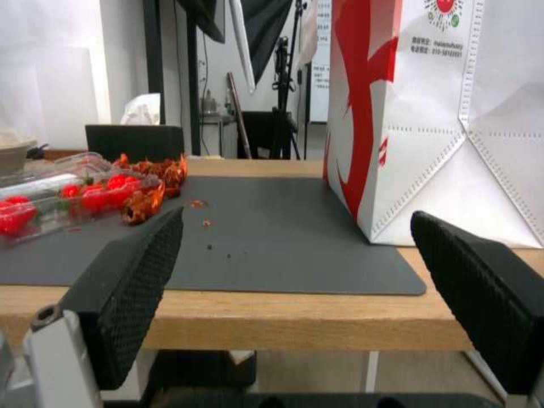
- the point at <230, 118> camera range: 237.9 cm
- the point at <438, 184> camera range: 29.4 cm
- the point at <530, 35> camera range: 26.5 cm
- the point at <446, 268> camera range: 9.6 cm
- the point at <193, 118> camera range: 140.3 cm
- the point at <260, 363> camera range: 121.2 cm
